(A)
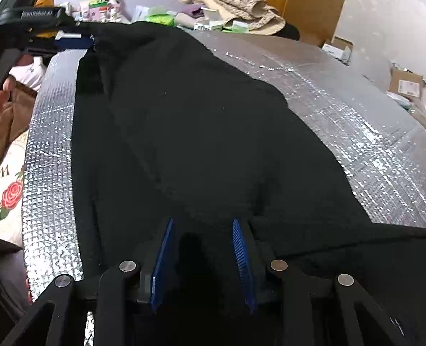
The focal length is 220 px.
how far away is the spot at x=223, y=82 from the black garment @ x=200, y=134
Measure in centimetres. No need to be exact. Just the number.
10
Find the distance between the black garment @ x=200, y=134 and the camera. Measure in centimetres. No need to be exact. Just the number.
19
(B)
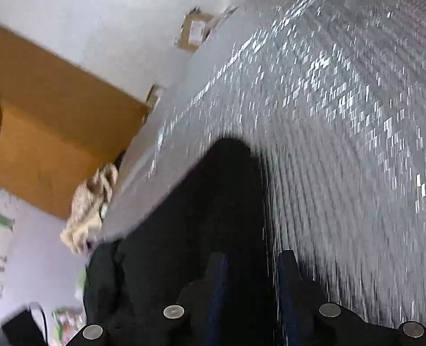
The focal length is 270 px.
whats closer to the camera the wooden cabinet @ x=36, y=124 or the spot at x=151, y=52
wooden cabinet @ x=36, y=124
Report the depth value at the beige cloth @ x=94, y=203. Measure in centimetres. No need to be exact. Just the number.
109
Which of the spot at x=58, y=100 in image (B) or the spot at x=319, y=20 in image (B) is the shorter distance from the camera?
spot at x=319, y=20 in image (B)
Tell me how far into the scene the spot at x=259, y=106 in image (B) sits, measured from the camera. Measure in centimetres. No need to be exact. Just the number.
23
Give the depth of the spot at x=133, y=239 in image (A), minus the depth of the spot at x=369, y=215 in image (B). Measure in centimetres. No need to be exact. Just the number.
3
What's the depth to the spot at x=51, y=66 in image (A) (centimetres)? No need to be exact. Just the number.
29
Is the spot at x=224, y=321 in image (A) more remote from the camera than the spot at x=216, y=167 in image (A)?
No
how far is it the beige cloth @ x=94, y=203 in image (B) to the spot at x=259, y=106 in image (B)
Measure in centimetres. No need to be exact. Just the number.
104
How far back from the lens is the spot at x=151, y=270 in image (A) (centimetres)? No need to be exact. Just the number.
7
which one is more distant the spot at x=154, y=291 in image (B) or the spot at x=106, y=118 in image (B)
spot at x=106, y=118 in image (B)
